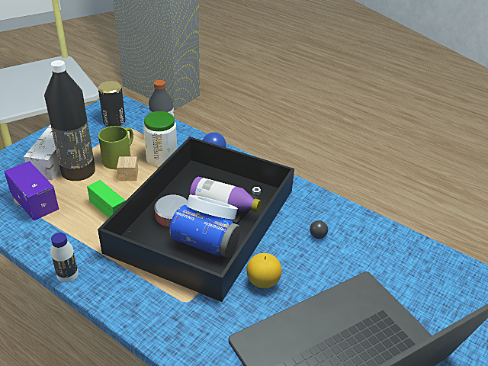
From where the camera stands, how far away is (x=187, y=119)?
3023mm

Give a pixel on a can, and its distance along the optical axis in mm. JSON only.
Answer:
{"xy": [111, 104], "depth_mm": 1558}

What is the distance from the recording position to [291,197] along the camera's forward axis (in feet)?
4.586

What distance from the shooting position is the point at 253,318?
110.1 centimetres

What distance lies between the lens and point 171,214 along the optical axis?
1.273 metres

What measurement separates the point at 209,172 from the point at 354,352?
62.6 cm

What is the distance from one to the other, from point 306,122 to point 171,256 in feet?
6.716

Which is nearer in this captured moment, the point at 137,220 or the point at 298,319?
the point at 298,319

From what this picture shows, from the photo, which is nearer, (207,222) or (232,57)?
(207,222)

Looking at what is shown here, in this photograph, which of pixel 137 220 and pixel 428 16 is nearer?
pixel 137 220

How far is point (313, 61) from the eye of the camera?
11.907 ft

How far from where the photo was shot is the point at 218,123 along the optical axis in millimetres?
3005

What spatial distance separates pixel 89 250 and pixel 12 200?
27.7 centimetres

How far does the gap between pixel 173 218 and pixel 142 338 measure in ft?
0.889

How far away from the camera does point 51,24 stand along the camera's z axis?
12.854 ft

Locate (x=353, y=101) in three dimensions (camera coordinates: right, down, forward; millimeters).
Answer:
(649, -487, 3247)

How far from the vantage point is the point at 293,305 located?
1.116 metres

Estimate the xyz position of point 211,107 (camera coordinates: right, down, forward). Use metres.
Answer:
(-0.185, -0.434, 3.132)
